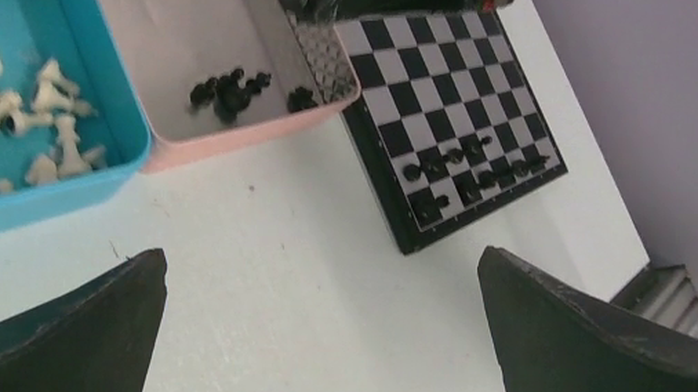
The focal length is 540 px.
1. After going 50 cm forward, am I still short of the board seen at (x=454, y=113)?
no
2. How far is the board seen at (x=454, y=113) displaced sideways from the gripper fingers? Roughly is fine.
right by 13 cm
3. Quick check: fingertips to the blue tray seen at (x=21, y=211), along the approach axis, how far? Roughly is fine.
about 8 cm
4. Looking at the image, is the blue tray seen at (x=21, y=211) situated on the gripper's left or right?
left
